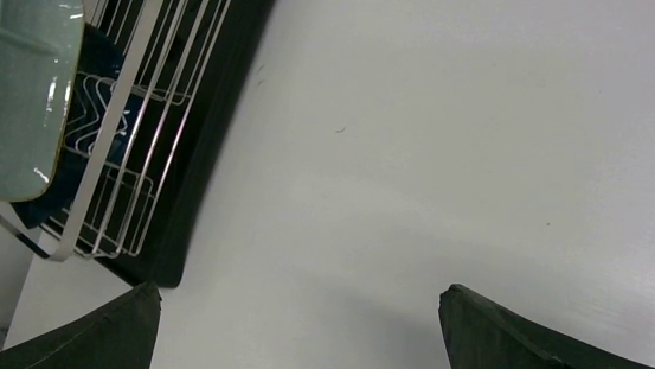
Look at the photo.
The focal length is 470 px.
(1) From the tips of the fingers, how far forward along the approach axis is the teal plate near (x=0, y=12)? In mm, please. Just the number.
Solution: 323
(2) Where is the teal plate near (x=0, y=12) left-right relative to the gripper fingers, and how far? In mm, please.
Solution: left: 261
